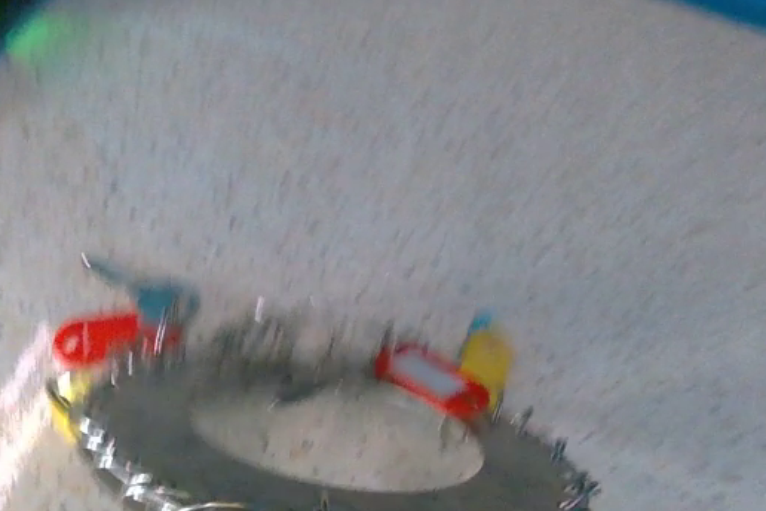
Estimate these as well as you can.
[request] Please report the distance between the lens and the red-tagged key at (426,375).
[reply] 0.245 metres
